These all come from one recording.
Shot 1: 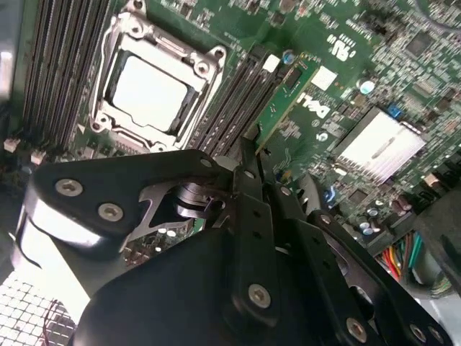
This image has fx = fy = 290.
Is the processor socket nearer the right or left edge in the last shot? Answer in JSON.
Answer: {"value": "left"}
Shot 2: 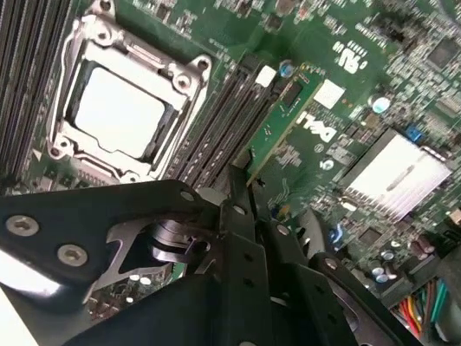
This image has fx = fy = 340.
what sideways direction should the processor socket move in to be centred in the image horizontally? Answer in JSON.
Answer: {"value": "right"}
